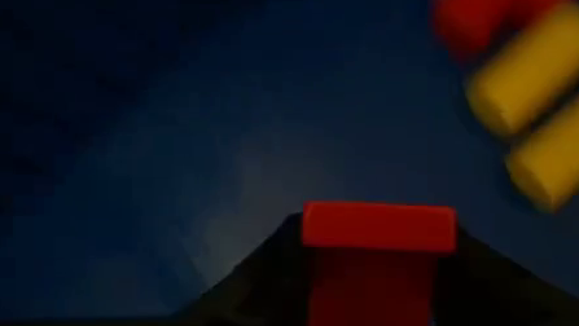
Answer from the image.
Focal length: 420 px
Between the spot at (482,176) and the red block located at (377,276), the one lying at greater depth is the spot at (482,176).
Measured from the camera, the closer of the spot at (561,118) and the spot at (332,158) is the spot at (561,118).
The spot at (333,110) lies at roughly 0.24 m from the camera.
